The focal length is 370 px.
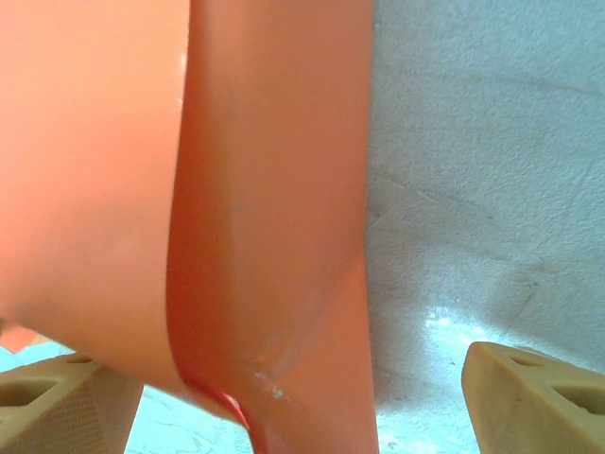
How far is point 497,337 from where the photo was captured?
105 mm

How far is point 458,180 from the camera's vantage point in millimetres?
101

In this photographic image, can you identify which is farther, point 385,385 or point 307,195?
point 385,385

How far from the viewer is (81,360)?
0.080 metres

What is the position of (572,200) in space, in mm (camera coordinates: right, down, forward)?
(67, -6, 90)

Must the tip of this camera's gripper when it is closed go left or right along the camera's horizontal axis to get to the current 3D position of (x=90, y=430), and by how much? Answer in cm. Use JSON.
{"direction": "left", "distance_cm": 4.3}

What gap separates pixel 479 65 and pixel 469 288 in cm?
6.0

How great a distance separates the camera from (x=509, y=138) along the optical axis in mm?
94

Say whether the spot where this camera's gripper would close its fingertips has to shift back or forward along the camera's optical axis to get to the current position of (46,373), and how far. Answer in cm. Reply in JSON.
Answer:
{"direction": "back", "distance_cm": 2.0}

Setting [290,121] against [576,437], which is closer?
[576,437]

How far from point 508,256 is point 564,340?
26mm

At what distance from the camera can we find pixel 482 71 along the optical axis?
0.305ft

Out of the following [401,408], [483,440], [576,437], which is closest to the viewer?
[576,437]

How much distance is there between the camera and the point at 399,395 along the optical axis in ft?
0.408

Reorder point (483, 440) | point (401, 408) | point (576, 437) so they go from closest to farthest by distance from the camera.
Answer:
point (576, 437)
point (483, 440)
point (401, 408)

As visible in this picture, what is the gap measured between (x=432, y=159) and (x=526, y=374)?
0.057 meters

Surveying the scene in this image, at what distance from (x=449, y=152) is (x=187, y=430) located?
6.92 inches

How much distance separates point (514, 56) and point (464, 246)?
50 mm

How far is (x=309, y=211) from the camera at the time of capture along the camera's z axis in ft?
0.313

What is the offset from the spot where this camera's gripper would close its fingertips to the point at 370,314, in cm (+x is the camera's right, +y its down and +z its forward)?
(2.2, -0.4, 2.9)

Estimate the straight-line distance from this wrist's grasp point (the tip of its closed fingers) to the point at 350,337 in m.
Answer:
0.024

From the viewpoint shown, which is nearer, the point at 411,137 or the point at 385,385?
the point at 411,137

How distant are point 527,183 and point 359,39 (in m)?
0.057

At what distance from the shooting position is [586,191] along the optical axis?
0.089 metres

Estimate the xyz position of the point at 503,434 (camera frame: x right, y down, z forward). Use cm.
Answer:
(4.2, 4.4, 7.7)

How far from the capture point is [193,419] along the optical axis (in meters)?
0.179

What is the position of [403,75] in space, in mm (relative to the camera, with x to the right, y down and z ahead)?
(28, -41, 102)
